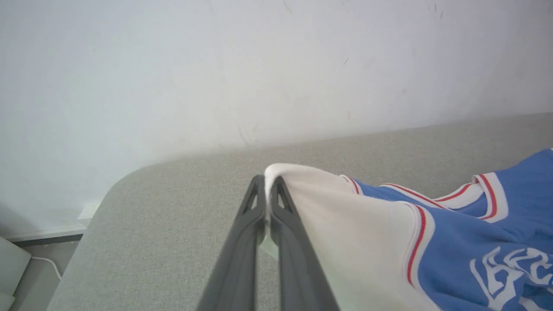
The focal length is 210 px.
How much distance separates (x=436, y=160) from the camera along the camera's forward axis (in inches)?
14.22

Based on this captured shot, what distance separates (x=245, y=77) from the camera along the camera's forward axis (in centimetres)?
43.4

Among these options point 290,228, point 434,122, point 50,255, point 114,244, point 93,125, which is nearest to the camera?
point 290,228

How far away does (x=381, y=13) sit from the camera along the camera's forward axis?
37.8 cm

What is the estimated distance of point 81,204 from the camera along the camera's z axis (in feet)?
2.083

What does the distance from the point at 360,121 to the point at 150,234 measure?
0.498 m

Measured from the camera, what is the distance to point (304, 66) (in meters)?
0.430

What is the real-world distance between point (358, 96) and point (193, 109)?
1.232ft

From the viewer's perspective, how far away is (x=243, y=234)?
7.0cm

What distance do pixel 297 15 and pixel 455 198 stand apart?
37.6 centimetres

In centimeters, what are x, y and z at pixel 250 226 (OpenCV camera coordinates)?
(-0.8, 2.6, 7.4)

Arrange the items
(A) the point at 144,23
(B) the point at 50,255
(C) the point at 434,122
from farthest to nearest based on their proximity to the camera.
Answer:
(B) the point at 50,255 → (C) the point at 434,122 → (A) the point at 144,23

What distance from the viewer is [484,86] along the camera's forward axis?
1.642 ft

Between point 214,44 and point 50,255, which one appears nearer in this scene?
point 214,44

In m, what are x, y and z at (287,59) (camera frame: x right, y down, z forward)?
(0.025, -0.183, 0.417)

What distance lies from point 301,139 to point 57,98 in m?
0.539

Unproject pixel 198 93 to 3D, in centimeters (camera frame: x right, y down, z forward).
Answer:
(-15.9, -12.3, 44.6)

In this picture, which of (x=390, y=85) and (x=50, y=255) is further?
(x=50, y=255)

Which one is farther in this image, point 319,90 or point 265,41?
point 319,90

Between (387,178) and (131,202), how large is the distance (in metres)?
0.431

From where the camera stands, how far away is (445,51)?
43.5 cm

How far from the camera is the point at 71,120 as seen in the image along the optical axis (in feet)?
1.485

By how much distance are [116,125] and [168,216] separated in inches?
11.53
